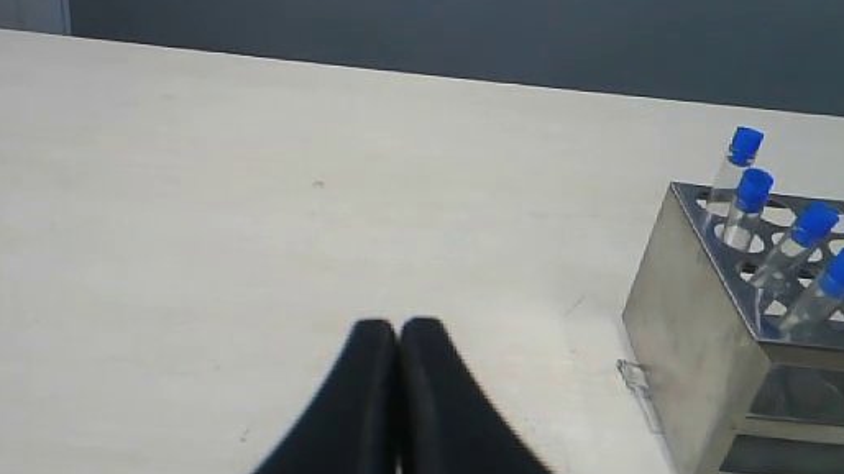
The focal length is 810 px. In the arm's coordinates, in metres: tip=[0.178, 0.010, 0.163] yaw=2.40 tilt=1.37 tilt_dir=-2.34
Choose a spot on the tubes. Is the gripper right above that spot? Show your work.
Tubes: pixel (813, 227)
Where the gripper would land: below the picture
Error right in the picture ≈ 0.196 m
Error up in the picture ≈ 0.200 m
Picture right, in the arm's axes = (cos(yaw), sin(yaw)) = (cos(2.40), sin(2.40)) = (-0.737, 0.675)
Picture up, in the arm's axes = (-sin(yaw), cos(yaw)) = (-0.675, -0.737)
Move = error right × picture right + error up × picture up = 0.196 × (-0.737, 0.675) + 0.200 × (-0.675, -0.737) = (-0.279, -0.015) m
Target = tip + move = (0.178, 0.010) + (-0.279, -0.015) = (-0.101, -0.005) m
Length of the move = √((-0.279)² + (-0.015)²) = 0.279 m
Lined up (within 0.02 m)? 0.279 ≥ 0.02, so no
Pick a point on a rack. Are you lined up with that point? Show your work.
Rack: pixel (695, 358)
Where the gripper would land: below the picture
Error right in the picture ≈ 0.158 m
Error up in the picture ≈ 0.176 m
Picture right, in the arm's axes = (cos(yaw), sin(yaw)) = (cos(2.40), sin(2.40)) = (-0.737, 0.675)
Picture up, in the arm's axes = (-sin(yaw), cos(yaw)) = (-0.675, -0.737)
Move = error right × picture right + error up × picture up = 0.158 × (-0.737, 0.675) + 0.176 × (-0.675, -0.737) = (-0.235, -0.023) m
Target = tip + move = (0.178, 0.010) + (-0.235, -0.023) = (-0.057, -0.013) m
Length of the move = √((-0.235)² + (-0.023)²) = 0.236 m
Lined up (within 0.02 m)? 0.236 ≥ 0.02, so no
